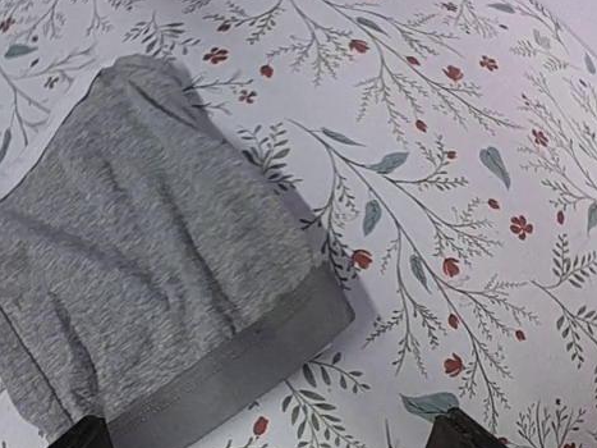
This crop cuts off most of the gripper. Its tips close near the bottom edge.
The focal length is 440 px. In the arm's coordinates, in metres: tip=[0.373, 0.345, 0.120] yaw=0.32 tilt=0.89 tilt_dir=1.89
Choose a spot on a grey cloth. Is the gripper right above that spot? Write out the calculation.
Grey cloth: pixel (142, 288)
Spot straight below the gripper: (270, 426)
Offset right in the image ≈ -0.061 m
Offset up in the image ≈ 0.066 m
Image right, in the arm's axes = (cos(yaw), sin(yaw)) = (cos(0.32), sin(0.32)) = (0.949, 0.315)
Image up, in the arm's axes = (-sin(yaw), cos(yaw)) = (-0.315, 0.949)
Move = offset right · image right + offset up · image up = -0.061 · (0.949, 0.315) + 0.066 · (-0.315, 0.949) = (-0.079, 0.043) m
Target = tip + move = (0.373, 0.345) + (-0.079, 0.043) = (0.294, 0.388) m
Length of the move = √((-0.079)² + 0.043²) = 0.090 m
Lined up (within 0.02 m)? 0.090 ≥ 0.02, so no
